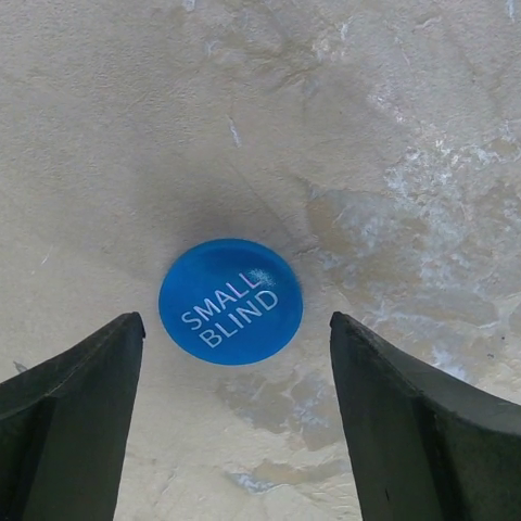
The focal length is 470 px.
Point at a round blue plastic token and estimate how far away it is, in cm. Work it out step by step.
Location: (231, 301)
Opposite edges: (159, 302), (302, 302)
Span in pixels = 302 − 159 = 143 px
Actual span ≈ 5.0 cm
Depth = focal length × actual span ÷ span in pixels = 470 × 5.0 ÷ 143 = 16.4 cm
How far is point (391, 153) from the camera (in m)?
0.141
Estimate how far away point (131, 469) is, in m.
0.215
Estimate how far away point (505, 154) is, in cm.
14.0
